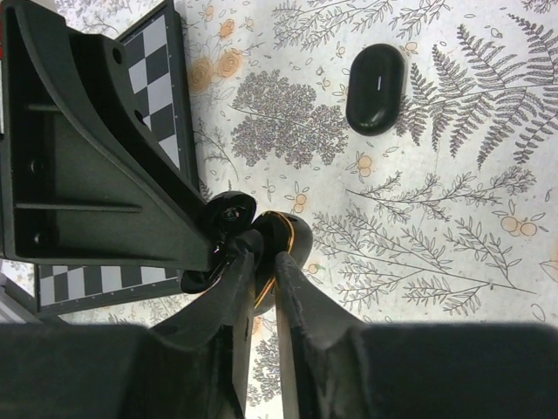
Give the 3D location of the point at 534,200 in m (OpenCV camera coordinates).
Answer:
(0.155, -0.006, 0.234)

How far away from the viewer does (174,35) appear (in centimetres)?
40.1

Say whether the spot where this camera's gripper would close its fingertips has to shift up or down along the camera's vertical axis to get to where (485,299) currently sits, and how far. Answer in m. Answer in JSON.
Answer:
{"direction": "down", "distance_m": 0.037}

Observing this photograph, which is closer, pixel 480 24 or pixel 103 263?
pixel 103 263

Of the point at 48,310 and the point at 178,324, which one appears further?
the point at 48,310

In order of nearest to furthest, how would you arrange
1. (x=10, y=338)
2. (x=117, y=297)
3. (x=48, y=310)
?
(x=10, y=338), (x=117, y=297), (x=48, y=310)

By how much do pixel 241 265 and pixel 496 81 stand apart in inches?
8.80

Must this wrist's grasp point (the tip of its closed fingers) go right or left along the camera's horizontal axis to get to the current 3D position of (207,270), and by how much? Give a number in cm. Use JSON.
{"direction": "left", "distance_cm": 2.3}

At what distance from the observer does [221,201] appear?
0.517 ft

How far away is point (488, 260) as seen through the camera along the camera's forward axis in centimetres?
24.3

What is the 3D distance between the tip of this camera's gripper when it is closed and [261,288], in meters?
0.01

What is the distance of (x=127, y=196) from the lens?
0.15 m

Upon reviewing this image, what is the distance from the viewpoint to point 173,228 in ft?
0.50

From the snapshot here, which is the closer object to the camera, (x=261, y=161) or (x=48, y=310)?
(x=261, y=161)

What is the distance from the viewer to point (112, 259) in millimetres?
155

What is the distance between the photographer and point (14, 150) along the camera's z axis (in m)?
0.14

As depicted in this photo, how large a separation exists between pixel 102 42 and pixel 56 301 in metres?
0.41

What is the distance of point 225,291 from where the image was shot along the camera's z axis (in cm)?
10.0

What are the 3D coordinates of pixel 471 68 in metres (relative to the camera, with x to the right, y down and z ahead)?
(0.130, -0.096, 0.260)

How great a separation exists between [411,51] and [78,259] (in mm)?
262

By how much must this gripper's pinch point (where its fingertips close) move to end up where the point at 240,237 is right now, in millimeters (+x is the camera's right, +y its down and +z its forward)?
(-10, -8, 9)

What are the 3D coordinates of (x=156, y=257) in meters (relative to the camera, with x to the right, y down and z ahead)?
(-0.052, 0.020, 0.156)

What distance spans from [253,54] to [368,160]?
6.37 inches

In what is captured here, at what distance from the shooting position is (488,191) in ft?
0.81

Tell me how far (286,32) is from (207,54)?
0.10m

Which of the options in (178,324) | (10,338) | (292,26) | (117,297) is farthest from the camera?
(117,297)

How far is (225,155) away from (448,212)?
8.21 inches
